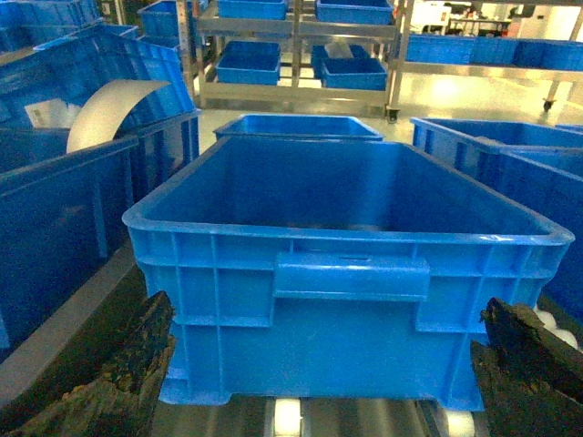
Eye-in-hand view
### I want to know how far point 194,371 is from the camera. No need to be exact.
11 in

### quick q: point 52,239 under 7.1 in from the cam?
no

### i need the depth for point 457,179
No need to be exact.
16 in

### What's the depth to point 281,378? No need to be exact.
12 in

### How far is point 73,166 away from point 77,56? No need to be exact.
12 in

